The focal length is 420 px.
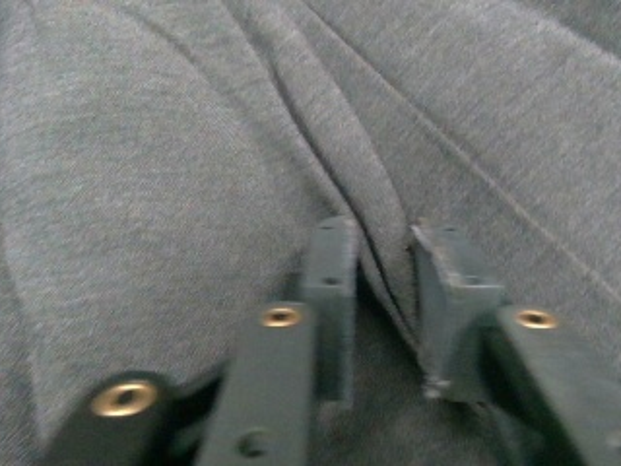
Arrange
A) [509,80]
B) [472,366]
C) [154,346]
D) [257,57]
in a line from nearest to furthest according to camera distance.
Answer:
1. [472,366]
2. [154,346]
3. [509,80]
4. [257,57]

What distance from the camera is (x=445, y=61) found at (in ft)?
0.42

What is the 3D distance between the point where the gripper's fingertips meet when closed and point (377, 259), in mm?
12

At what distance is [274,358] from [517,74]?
0.363 feet

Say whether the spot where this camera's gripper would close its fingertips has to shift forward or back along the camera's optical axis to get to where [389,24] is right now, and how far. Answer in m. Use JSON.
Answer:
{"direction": "forward", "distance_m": 0.039}

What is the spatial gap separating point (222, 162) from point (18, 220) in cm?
5.0

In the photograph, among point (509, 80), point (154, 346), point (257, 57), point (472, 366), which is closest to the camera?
point (472, 366)

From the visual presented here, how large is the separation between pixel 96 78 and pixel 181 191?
1.94 inches

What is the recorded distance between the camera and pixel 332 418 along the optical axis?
0.09 m

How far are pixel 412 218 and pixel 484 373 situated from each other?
0.154 feet

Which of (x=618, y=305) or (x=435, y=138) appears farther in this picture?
(x=435, y=138)

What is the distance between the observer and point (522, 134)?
0.11m

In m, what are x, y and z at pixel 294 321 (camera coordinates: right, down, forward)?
(-0.003, 0.015, 0.071)

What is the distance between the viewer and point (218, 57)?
0.14 m

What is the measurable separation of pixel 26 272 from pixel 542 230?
0.394 ft

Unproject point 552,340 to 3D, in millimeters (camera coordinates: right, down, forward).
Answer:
(37, 17, 61)

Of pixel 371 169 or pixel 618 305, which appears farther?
pixel 371 169

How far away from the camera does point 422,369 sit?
0.09 metres

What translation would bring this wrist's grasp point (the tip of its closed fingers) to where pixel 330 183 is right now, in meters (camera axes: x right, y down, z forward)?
(-0.014, -0.021, 0.002)

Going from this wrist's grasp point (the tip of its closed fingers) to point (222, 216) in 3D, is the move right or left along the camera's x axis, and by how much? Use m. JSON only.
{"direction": "left", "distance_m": 0.042}

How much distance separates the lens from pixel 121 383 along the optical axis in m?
0.06

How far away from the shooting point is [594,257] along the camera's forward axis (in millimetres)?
91

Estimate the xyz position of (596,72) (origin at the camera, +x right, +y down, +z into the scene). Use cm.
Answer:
(8.5, -4.8, 11.6)

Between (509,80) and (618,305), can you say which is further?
(509,80)

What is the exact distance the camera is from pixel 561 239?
9.4cm

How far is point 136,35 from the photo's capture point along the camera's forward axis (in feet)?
0.47
